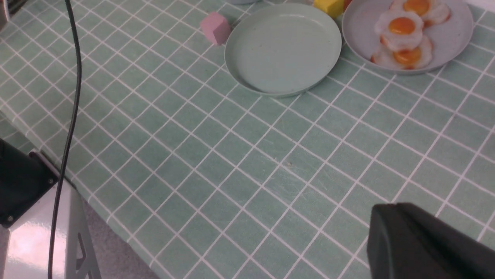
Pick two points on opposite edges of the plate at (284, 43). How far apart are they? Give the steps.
True size ≈ 18.4 cm
Edge pixels: (233, 76), (335, 22)
Size in the image = sqrt((335 - 233)^2 + (76 - 22)^2) = 115 px
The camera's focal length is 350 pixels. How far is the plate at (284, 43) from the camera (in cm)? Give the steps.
Distance from the camera = focal length * true size / size in the image = 350 * 18.4 / 115 = 56.0 cm
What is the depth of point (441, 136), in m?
0.460
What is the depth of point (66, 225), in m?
0.492
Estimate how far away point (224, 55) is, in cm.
56.8
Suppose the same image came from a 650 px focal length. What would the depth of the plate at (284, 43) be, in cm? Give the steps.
Distance from the camera = focal length * true size / size in the image = 650 * 18.4 / 115 = 104.0 cm
